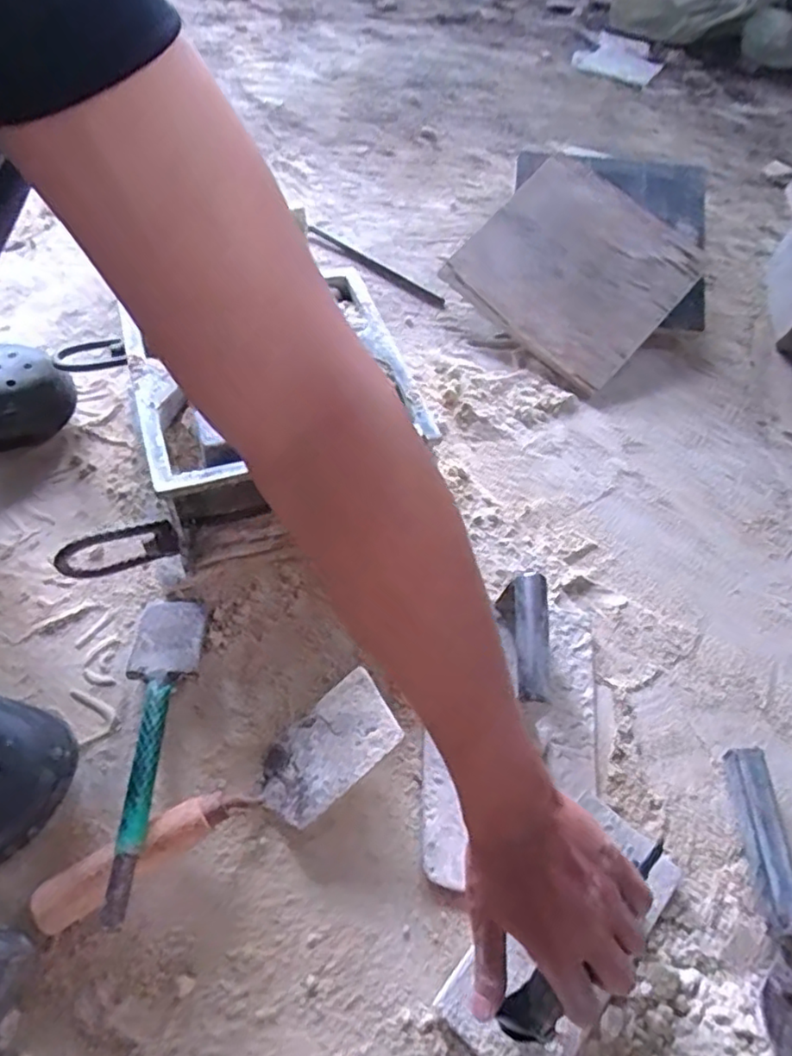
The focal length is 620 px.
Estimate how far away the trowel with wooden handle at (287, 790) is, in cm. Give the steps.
Edges: (49, 937), (387, 705)
Physical span ≈ 29.1 cm
Span in pixels = √((387 - 49)² + (937 - 705)²) = 410 px
Distance = focal length × physical span / span in pixels = 620 × 29.1 / 410 = 44.0 cm
